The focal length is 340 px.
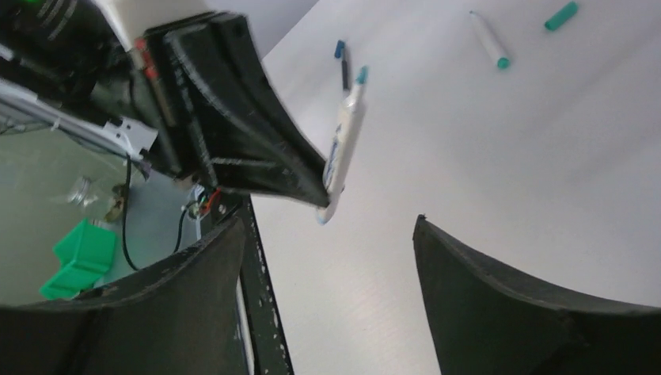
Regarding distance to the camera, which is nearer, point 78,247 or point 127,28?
point 127,28

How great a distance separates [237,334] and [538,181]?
0.392 metres

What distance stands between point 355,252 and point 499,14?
333mm

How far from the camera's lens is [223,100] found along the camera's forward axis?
18.7 centimetres

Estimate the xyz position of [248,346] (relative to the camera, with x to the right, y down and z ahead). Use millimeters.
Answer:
(-103, 200, 428)

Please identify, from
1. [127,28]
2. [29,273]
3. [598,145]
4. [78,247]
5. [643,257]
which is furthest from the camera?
[29,273]

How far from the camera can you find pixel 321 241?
1.411 ft

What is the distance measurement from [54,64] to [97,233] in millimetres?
725

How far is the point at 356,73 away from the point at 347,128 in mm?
394

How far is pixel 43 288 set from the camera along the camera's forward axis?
0.753 meters

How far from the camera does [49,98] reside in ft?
0.847

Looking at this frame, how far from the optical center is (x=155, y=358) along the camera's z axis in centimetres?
7.3

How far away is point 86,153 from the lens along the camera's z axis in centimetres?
86.3

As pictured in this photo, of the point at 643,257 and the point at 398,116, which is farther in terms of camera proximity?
the point at 398,116

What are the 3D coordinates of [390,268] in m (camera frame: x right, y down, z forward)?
(0.063, 0.084, 0.356)

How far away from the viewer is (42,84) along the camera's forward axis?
25.2 centimetres

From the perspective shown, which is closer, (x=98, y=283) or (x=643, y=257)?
(x=643, y=257)

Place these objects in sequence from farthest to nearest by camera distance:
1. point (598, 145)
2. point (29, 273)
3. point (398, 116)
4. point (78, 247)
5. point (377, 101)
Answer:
1. point (29, 273)
2. point (78, 247)
3. point (377, 101)
4. point (398, 116)
5. point (598, 145)

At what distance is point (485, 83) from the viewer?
379 mm

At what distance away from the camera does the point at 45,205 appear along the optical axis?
1.511 m

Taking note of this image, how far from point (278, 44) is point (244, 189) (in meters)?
0.601

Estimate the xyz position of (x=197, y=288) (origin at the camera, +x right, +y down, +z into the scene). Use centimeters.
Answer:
(-3.7, 2.8, 9.6)

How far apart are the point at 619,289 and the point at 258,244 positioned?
407 mm
